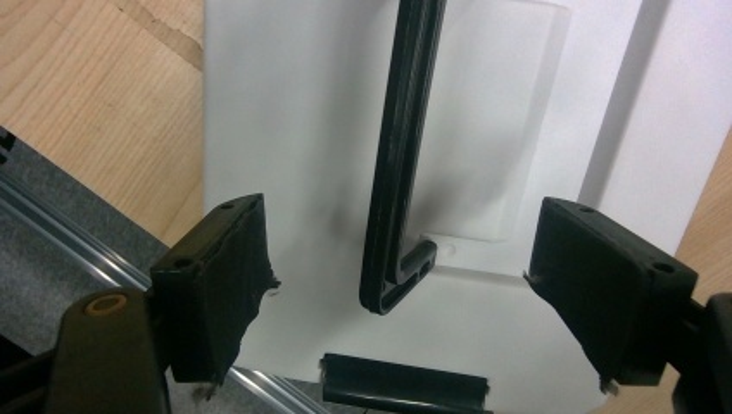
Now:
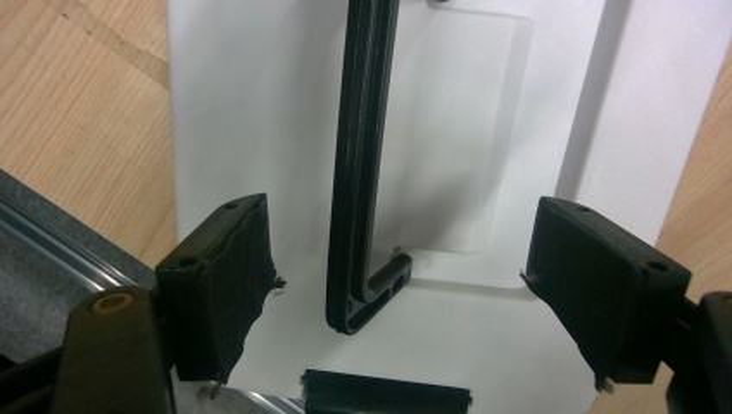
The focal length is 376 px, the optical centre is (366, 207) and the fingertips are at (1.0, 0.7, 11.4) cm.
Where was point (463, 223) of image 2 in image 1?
[489, 212]
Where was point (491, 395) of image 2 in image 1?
[506, 385]
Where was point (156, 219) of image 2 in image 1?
[179, 199]
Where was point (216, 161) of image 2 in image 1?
[247, 142]
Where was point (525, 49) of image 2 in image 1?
[563, 36]
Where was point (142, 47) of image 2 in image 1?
[173, 26]
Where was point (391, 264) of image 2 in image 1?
[416, 250]
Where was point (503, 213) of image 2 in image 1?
[529, 203]
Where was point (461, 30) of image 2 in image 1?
[502, 14]
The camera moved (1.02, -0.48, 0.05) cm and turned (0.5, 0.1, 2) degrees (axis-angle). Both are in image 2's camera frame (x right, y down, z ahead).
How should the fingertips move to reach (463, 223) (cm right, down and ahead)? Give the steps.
In image 1: (489, 212)
Lens distortion: small
Without the rotation = (489, 212) rotated by (-0.5, -0.1, -2) degrees = (488, 211)
Disparity in x = 488 - 463 = 25 px
Pixels from centre = 488 - 366 = 122 px
Depth = (focal length · move right - pixels from centre · move ahead) / disparity = (376 · 1.02 - 122 · 0.05) / 25 = (383.52 - 6.1) / 25 = 377.42 / 25 = 15.1 cm
Right of the camera = (x - centre x) · depth / focal length = (463 - 366) · 15.1 / 376 = 3.9 cm
Down from the camera = (y - centre y) · depth / focal length = (223 - 207) · 15.1 / 376 = 0.6 cm
Offset = (right, down, depth) - fingertips = (3.9, 0.6, 15.1) - (1.0, 0.7, 11.4) = (2.9, -0.1, 3.7) cm
Between the fingers? no
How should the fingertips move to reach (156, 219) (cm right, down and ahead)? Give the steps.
In image 1: (179, 199)
Lens distortion: small
Without the rotation = (179, 199) rotated by (-0.5, -0.1, -2) degrees = (178, 209)
Disparity in x = 178 - 156 = 22 px
Pixels from centre = 178 - 366 = -188 px
Depth = (focal length · move right - pixels from centre · move ahead) / disparity = (376 · 1.02 - (-188) · 0.05) / 22 = (383.52 - (-9.4)) / 22 = 392.92 / 22 = 17.9 cm
Right of the camera = (x - centre x) · depth / focal length = (156 - 366) · 17.9 / 376 = -10.0 cm
Down from the camera = (y - centre y) · depth / focal length = (219 - 207) · 17.9 / 376 = 0.6 cm
Offset = (right, down, depth) - fingertips = (-10.0, 0.6, 17.9) - (1.0, 0.7, 11.4) = (-11.0, -0.1, 6.5) cm
Between the fingers? no
